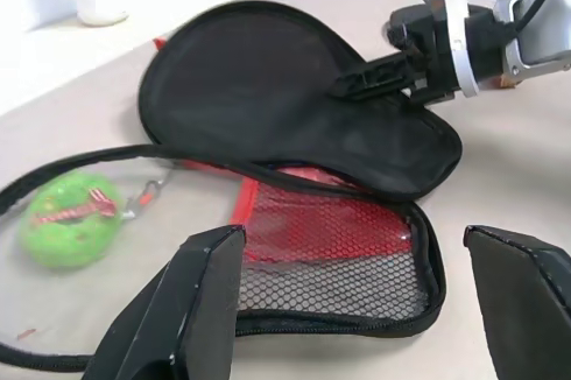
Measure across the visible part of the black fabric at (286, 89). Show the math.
Real size ≈ 26.4 cm
Edges: (154, 59), (451, 128)
Size in pixels = √((451 - 154)² + (128 - 59)²) = 305 px
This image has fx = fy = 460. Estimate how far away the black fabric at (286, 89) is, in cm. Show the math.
Distance from the camera = focal length · real size / size in pixels = 460 · 26.4 / 305 = 39.8 cm
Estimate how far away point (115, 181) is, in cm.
33.5
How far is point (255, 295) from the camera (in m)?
0.246
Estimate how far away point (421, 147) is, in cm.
35.1
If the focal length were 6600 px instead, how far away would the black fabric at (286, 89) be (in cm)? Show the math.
Distance from the camera = focal length · real size / size in pixels = 6600 · 26.4 / 305 = 571.3 cm
